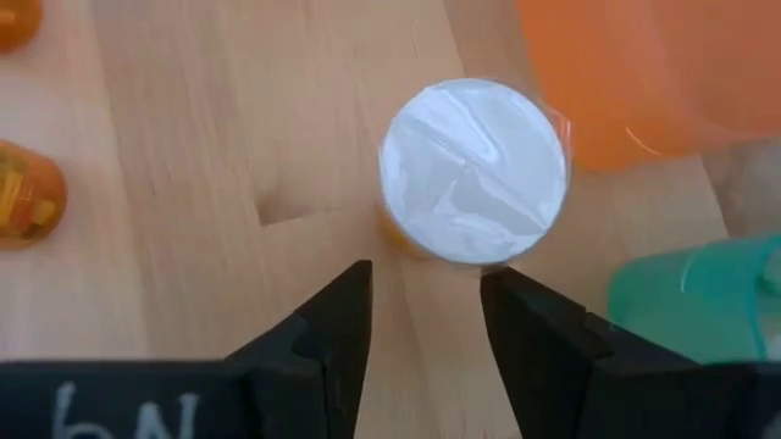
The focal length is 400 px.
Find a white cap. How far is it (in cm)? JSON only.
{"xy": [472, 157], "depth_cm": 9.0}
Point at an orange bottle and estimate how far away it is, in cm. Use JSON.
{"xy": [31, 174], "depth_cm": 13.0}
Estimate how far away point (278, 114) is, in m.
0.154
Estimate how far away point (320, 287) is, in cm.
14.5
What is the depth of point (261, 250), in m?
0.144
